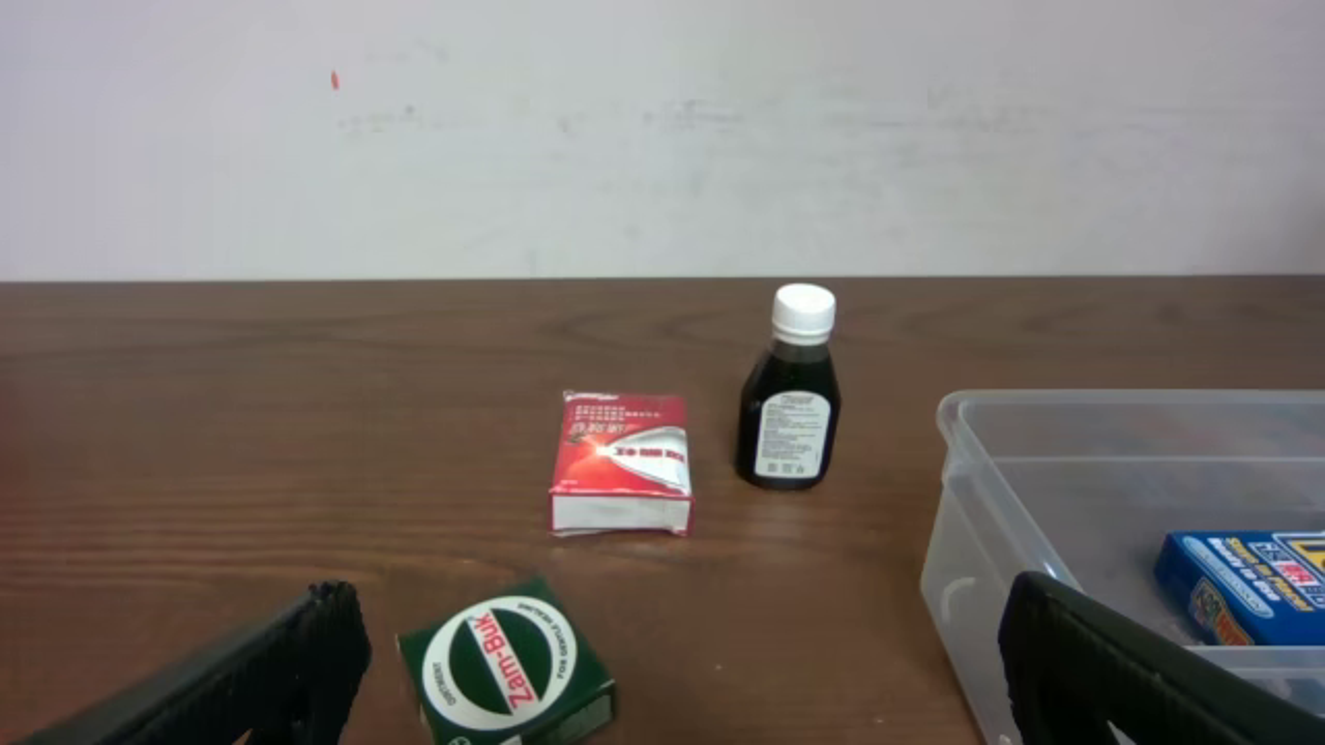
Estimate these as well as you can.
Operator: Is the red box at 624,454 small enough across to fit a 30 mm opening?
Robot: No.
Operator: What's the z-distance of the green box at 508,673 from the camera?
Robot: 241 mm.
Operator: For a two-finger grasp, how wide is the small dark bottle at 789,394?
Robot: 46 mm.
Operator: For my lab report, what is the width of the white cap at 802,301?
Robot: 29 mm.
